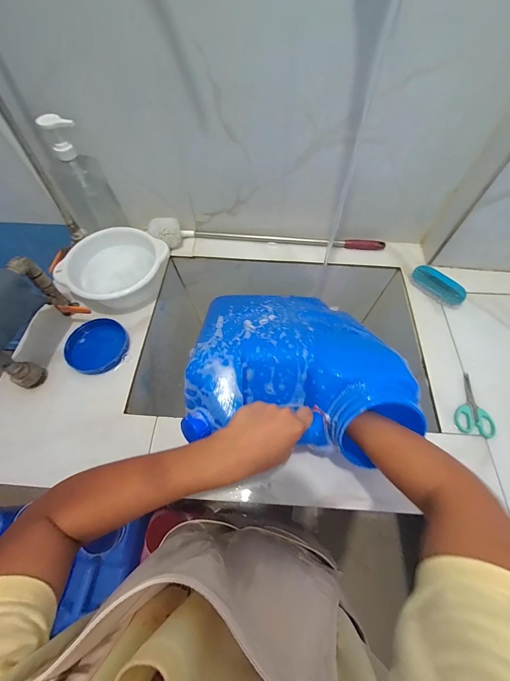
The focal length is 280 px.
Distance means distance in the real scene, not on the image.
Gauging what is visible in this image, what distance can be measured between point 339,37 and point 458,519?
0.651 metres

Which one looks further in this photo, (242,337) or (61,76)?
(61,76)

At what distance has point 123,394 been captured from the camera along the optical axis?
1.753ft

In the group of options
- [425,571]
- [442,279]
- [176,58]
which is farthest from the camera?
[442,279]

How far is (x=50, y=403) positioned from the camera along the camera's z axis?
532mm

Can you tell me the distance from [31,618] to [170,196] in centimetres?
70.8

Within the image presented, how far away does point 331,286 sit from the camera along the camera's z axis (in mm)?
794

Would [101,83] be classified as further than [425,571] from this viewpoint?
Yes

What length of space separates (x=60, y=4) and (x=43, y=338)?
56.1 cm

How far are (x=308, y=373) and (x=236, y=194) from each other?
48.4 centimetres

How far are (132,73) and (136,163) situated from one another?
143mm

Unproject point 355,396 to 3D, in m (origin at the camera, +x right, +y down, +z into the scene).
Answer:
(0.131, 0.073, 0.363)

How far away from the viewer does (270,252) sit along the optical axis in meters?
0.730

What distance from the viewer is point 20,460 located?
0.491 meters

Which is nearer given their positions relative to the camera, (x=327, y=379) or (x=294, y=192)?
(x=327, y=379)

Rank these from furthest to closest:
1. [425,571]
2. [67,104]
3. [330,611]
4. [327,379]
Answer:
[67,104], [327,379], [330,611], [425,571]

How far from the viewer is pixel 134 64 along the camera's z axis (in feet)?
1.564

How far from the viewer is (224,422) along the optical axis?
1.106 feet

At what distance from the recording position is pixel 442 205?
2.084 ft

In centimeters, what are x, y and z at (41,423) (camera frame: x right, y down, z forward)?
(-39.5, 15.3, 51.6)

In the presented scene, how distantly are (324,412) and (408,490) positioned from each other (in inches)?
5.00

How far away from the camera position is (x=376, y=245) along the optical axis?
0.712 m

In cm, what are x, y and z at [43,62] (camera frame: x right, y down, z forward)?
(-36.6, -48.2, 48.3)
